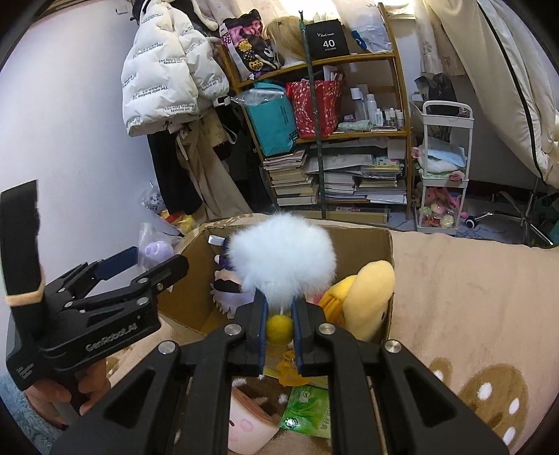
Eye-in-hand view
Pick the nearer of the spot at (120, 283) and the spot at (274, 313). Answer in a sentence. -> The nearer one is the spot at (274, 313).
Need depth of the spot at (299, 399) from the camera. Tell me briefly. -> Somewhere near 16.1 cm.
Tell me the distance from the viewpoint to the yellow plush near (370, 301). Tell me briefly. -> Looks like 12.7 cm.
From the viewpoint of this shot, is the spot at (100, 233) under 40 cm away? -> no
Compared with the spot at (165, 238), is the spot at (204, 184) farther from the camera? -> yes
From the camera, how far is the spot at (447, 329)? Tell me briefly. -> About 18.5 cm.
